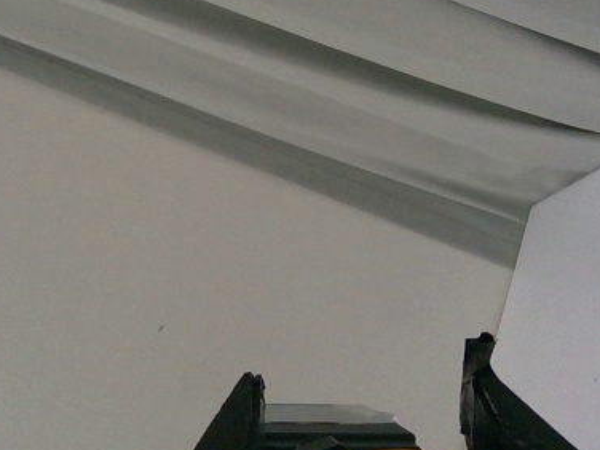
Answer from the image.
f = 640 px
The photo places the spot at pixel (391, 77) at a depth of 65 cm.
Depth comparison of the spot at pixel (447, 283) and the spot at pixel (599, 428): the farther is the spot at pixel (447, 283).
In this image, the depth of the spot at pixel (251, 161) is roughly 87 cm.
